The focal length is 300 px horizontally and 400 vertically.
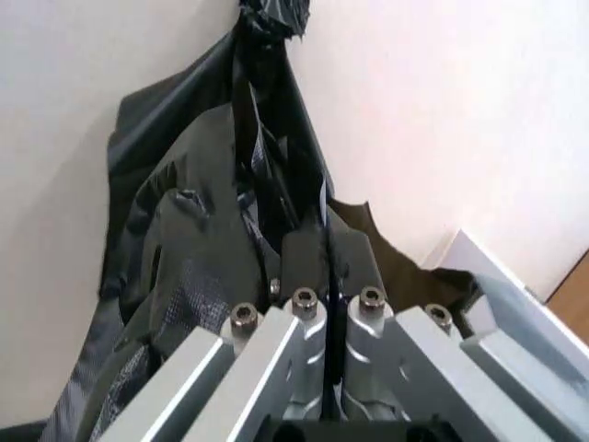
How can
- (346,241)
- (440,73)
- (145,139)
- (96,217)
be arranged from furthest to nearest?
(440,73) > (96,217) > (145,139) > (346,241)

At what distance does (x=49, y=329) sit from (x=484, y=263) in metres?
0.82

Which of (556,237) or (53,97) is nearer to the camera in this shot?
(53,97)

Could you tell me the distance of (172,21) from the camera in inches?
11.65

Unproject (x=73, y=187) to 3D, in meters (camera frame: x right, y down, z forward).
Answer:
(-0.245, -0.029, 0.328)

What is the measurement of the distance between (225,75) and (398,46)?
260mm

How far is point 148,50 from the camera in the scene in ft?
0.98

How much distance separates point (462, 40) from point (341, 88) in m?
0.22

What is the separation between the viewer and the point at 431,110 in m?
0.51

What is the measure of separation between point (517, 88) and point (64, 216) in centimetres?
76.4

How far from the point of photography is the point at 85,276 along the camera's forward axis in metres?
0.39

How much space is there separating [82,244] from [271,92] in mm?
270

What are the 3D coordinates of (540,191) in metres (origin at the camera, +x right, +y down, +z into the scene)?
(0.692, -0.067, 0.833)

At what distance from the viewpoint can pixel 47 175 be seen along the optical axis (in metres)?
0.31

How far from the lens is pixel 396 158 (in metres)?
0.53

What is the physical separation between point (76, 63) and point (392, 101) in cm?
40.4

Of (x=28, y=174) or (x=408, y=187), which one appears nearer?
(x=28, y=174)

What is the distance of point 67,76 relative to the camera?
0.922ft

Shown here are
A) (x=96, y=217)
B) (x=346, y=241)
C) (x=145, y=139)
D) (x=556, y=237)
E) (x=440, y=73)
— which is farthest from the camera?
(x=556, y=237)

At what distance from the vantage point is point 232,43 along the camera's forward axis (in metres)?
0.30

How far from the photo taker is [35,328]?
38.7 cm

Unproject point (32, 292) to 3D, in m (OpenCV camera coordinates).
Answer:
(-0.321, 0.064, 0.363)
